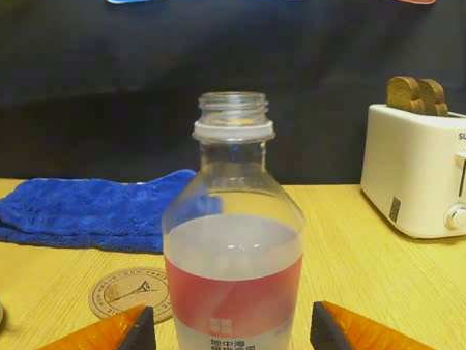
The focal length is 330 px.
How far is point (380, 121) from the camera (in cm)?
40.5
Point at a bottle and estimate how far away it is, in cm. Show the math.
Location: (234, 221)
Opposite edges: (164, 252), (301, 252)
Size in pixels = 301 − 164 = 137 px
Physical size ≈ 4.9 cm
Distance = focal length × physical size ÷ size in pixels = 330 × 4.9 ÷ 137 = 11.8 cm
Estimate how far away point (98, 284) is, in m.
0.260
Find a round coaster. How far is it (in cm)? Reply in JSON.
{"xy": [133, 288], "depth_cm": 25.6}
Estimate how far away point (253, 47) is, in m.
0.492
